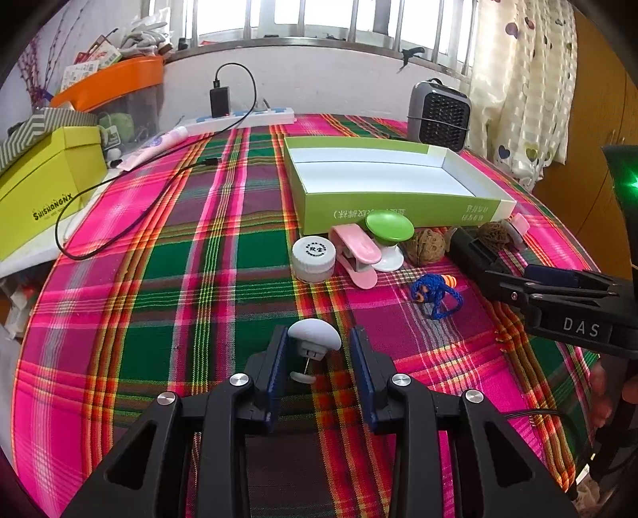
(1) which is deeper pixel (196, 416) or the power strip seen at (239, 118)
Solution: Comparing how far pixel (196, 416) and the power strip seen at (239, 118) are from the camera, the farther is the power strip seen at (239, 118).
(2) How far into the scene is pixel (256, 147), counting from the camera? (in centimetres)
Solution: Relative to the camera, pixel (256, 147) sits at a depth of 32.0cm.
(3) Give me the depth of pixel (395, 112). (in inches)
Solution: In camera coordinates, pixel (395, 112) has a depth of 23.7in.
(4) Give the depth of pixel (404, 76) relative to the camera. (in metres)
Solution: In camera coordinates, pixel (404, 76) has a depth of 0.519m.
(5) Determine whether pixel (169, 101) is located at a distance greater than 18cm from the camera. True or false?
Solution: True.
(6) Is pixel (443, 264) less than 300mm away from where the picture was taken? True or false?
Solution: True.
